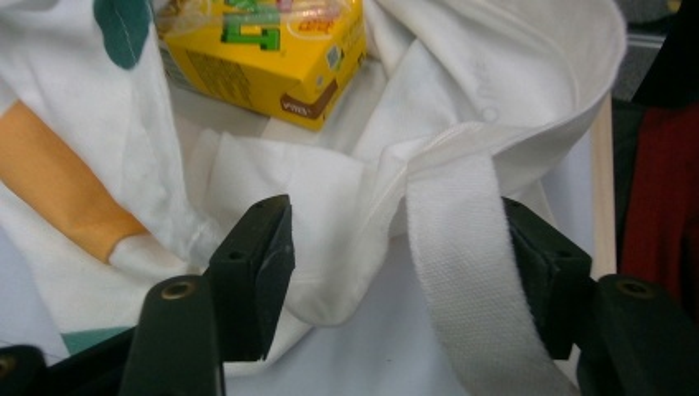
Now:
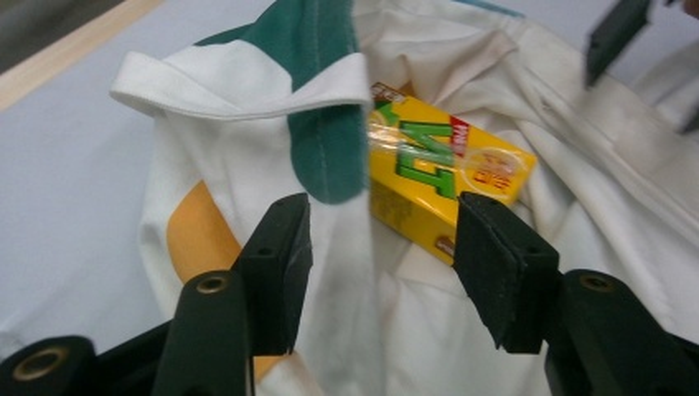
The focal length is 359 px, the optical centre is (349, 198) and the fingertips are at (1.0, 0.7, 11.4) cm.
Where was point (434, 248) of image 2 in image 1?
[284, 112]
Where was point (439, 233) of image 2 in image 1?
[281, 93]
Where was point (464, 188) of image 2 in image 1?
[288, 40]
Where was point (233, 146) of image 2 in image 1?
[37, 41]
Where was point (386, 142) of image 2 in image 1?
[212, 17]
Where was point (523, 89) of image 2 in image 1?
out of view
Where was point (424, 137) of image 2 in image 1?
[248, 3]
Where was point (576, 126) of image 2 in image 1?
out of view
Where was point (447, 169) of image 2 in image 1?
[273, 27]
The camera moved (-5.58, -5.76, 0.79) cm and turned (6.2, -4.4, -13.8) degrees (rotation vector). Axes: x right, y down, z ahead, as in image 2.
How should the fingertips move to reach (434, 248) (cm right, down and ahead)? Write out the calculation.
Same point in image 1: (284, 112)
Lens distortion: small
Corrected for the turn = (284, 112) rotated by (-6.2, 4.4, 13.8) degrees = (330, 143)
Parallax in y = 143 - 248 = -105 px
Pixels from centre = 143 - 198 = -55 px
Depth = (focal length * move down - pixels from centre * move ahead) / parallax = (359 * (-5.76) - (-55) * 0.79) / (-105) = (-2067.84 - (-43.45)) / (-105) = -2024.39 / (-105) = 19.3 cm
Right of the camera = (x - centre x) * depth / focal length = (434 - 349) * 19.3 / 359 = 4.6 cm
Down from the camera = (y - centre y) * depth / focal length = (248 - 198) * 19.3 / 359 = 2.7 cm
Offset = (right, down, depth) - fingertips = (4.6, 2.7, 19.3) - (1.0, 0.7, 11.4) = (3.6, 2.0, 7.9) cm
Is that point where the fingertips would close? no
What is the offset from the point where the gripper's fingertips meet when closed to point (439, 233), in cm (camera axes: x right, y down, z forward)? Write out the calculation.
Same point in image 1: (281, 93)
Lens distortion: small
Corrected for the turn = (281, 93) rotated by (-6.2, 4.4, 13.8) degrees = (332, 125)
Parallax in y = 125 - 233 = -108 px
Pixels from centre = 125 - 198 = -73 px
Depth = (focal length * move down - pixels from centre * move ahead) / parallax = (359 * (-5.76) - (-73) * 0.79) / (-108) = (-2067.84 - (-57.67)) / (-108) = -2010.17 / (-108) = 18.6 cm
Right of the camera = (x - centre x) * depth / focal length = (439 - 349) * 18.6 / 359 = 4.7 cm
Down from the camera = (y - centre y) * depth / focal length = (233 - 198) * 18.6 / 359 = 1.8 cm
Offset = (right, down, depth) - fingertips = (4.7, 1.8, 18.6) - (1.0, 0.7, 11.4) = (3.7, 1.1, 7.2) cm
Is that point where the fingertips would close? no
